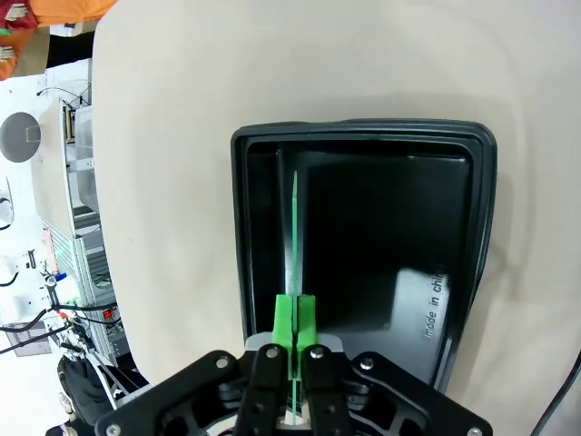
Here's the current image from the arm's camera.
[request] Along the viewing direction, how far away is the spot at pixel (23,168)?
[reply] Around 189.4 centimetres.
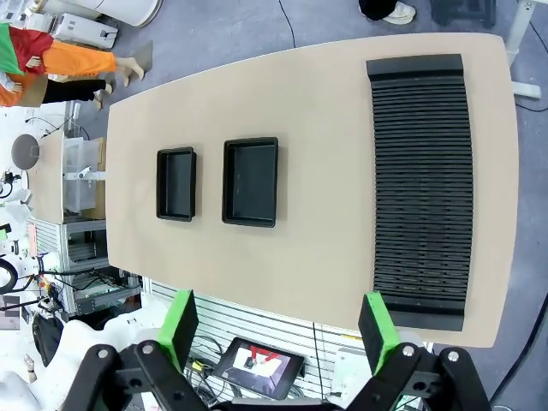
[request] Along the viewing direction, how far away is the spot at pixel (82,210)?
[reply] Around 191.3 centimetres.
